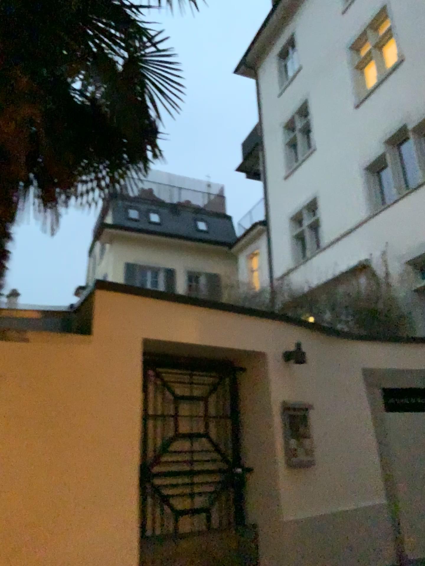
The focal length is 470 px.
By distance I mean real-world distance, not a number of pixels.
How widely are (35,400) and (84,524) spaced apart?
2.92 feet

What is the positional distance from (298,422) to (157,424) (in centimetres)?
135

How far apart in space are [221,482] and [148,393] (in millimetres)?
1105

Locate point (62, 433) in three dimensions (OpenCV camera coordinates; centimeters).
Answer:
(-104, 109, 331)

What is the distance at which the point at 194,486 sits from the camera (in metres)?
4.24

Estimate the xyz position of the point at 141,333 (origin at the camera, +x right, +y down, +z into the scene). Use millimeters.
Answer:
(-570, 464, 3875)

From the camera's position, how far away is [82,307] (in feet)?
12.3

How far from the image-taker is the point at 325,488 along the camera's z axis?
445 centimetres

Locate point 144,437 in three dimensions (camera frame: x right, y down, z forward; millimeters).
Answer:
(-585, 1390, 4102)

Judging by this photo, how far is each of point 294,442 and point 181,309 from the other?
166 centimetres

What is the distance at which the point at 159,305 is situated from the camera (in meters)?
4.10

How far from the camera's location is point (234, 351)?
4.56 metres

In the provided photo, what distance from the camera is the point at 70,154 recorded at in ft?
10.6

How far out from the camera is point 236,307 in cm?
468

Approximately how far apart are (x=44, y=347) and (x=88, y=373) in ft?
1.23

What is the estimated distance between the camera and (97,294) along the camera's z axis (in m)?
3.85

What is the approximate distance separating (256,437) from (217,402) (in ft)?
1.67

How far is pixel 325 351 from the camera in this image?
4914mm
